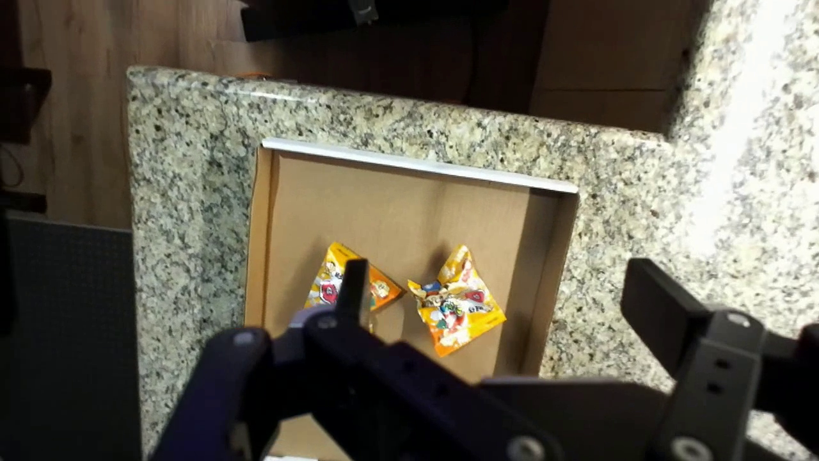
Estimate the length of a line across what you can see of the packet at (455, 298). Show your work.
Actual size ≈ 7.9 cm
Edges: (421, 317), (483, 283)
Apparent size = √((483 - 421)² + (317 - 283)²) = 71 px
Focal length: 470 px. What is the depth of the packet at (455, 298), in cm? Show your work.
Depth = focal length × actual size / apparent size = 470 × 7.9 / 71 = 52.3 cm
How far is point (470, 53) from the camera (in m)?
1.287
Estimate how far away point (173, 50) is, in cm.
131.1
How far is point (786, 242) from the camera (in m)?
0.529
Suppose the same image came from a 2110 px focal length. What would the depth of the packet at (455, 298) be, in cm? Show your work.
Depth = focal length × actual size / apparent size = 2110 × 7.9 / 71 = 234.8 cm
